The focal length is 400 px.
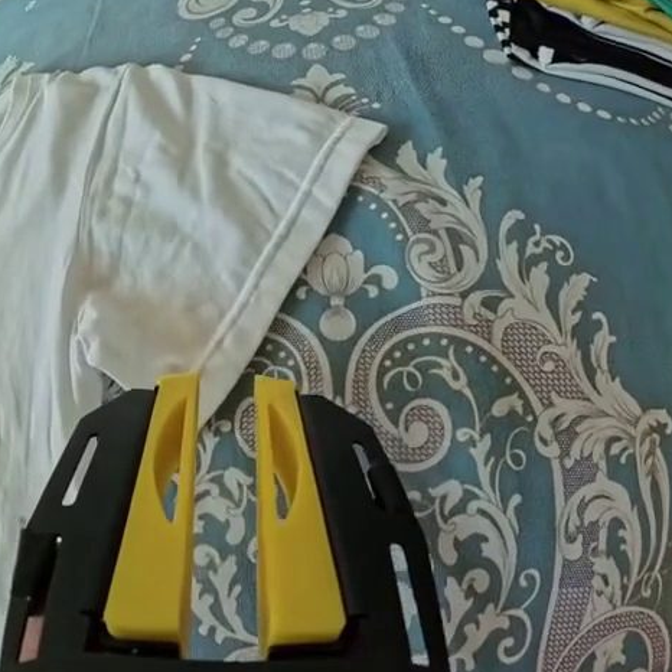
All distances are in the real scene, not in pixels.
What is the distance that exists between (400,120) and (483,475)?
22.3cm

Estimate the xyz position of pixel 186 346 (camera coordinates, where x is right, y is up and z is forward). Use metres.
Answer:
(-0.088, -0.005, 0.229)

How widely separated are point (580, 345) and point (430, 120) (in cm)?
16.7

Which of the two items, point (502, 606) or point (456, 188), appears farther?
point (456, 188)

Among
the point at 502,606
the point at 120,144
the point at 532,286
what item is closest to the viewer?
the point at 502,606

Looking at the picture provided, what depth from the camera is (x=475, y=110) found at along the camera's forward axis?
0.257 meters

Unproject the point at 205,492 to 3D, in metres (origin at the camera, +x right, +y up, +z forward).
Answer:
(-0.071, -0.087, 0.205)

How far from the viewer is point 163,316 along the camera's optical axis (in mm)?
237

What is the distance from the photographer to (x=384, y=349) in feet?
0.721

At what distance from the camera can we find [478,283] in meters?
0.223

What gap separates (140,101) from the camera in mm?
281

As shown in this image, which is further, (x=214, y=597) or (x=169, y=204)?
(x=169, y=204)

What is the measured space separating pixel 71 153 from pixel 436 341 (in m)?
0.327

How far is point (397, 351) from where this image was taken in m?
0.219

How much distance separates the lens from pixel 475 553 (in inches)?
7.38

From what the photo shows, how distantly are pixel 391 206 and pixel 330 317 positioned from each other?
77 millimetres

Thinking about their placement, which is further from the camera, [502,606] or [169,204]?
[169,204]

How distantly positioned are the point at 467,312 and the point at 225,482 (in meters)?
0.161

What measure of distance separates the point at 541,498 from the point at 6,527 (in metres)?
0.350

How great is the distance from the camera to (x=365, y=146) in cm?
24.4

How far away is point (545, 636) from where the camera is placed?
16.9 centimetres

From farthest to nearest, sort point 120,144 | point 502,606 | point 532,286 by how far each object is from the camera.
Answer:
point 120,144
point 532,286
point 502,606

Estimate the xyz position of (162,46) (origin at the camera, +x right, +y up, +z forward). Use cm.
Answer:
(-14.6, 28.7, 31.5)
